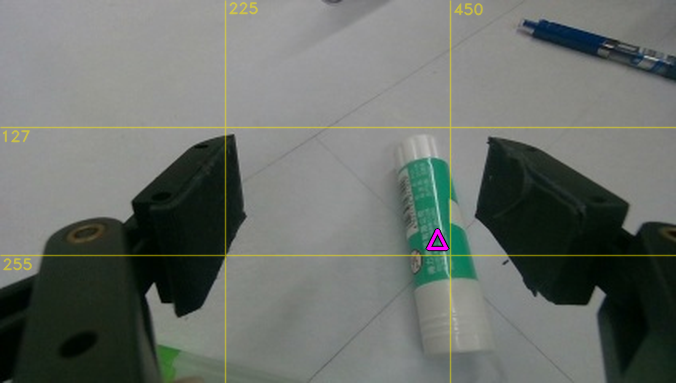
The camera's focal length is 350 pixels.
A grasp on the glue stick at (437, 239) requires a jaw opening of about 2.4 cm.
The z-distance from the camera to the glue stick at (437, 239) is 13.9 cm.
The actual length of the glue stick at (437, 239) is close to 9.3 cm.
